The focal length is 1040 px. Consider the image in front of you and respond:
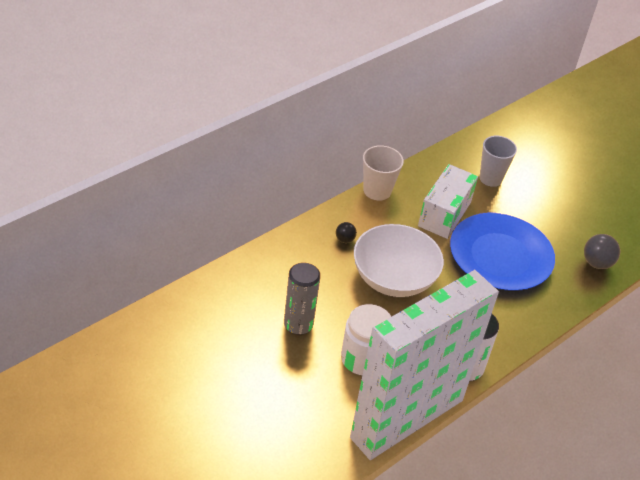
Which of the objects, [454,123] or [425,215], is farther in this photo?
[454,123]

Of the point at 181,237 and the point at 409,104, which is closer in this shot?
the point at 181,237

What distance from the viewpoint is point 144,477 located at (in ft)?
5.183

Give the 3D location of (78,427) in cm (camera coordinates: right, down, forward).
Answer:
(-37.8, 29.3, 162.9)

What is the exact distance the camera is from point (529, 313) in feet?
6.173

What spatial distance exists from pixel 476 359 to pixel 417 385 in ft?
0.623

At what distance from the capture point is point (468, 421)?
2532mm

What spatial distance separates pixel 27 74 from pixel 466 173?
1794mm

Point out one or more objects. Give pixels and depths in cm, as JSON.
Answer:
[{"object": "cup", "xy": [496, 159], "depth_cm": 204.4}, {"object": "box", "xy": [421, 363], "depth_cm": 151.9}]

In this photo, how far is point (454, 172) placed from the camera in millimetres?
2018

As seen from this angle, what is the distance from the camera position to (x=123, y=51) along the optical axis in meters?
3.416

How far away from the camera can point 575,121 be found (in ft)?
7.483

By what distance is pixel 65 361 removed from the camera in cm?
171.3

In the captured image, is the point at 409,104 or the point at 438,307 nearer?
the point at 438,307

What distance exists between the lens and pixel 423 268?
191.5 centimetres

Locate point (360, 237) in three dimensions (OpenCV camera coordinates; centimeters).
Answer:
(7.4, -0.5, 189.4)

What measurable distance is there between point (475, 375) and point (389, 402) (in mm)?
267

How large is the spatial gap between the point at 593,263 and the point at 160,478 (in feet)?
2.937
